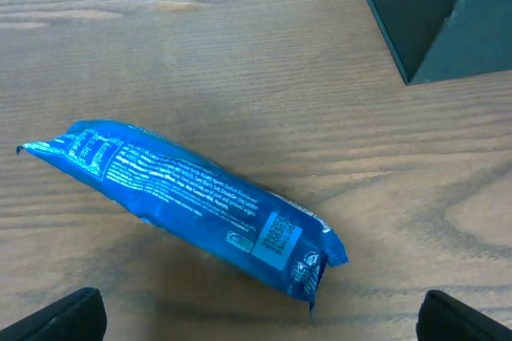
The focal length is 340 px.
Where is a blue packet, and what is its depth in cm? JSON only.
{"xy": [183, 212], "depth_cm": 17.6}
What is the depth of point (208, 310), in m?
0.187
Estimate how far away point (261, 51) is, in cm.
26.5
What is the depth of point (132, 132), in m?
0.189
